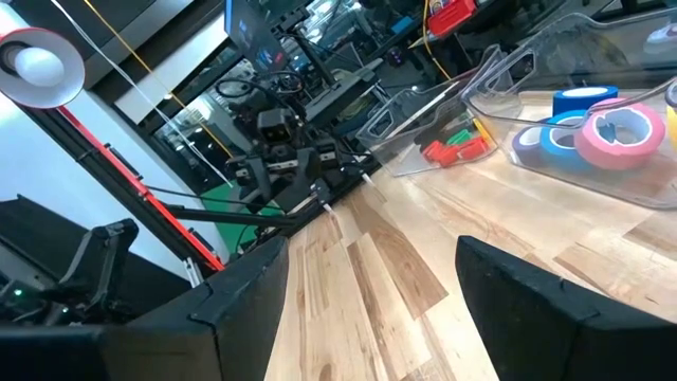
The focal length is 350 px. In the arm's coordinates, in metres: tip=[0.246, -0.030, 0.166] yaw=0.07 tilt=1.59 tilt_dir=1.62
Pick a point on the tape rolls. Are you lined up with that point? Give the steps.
Tape rolls: pixel (606, 118)
Going straight down, the gripper lands: below the picture
Error right in the picture ≈ 0.190 m
Error up in the picture ≈ 0.216 m
Picture right, in the arm's axes = (cos(yaw), sin(yaw)) = (cos(0.07), sin(0.07)) = (0.998, 0.070)
Picture up, in the arm's axes = (-sin(yaw), cos(yaw)) = (-0.070, 0.998)
Move = error right × picture right + error up × picture up = 0.190 × (0.998, 0.070) + 0.216 × (-0.070, 0.998) = (0.175, 0.229) m
Goal = tip + move = (0.246, -0.030) + (0.175, 0.229) = (0.421, 0.199) m
Distance to move = √(0.175² + 0.229²) = 0.288 m
Lined up (within 0.02 m)? 0.288 ≥ 0.02, so no
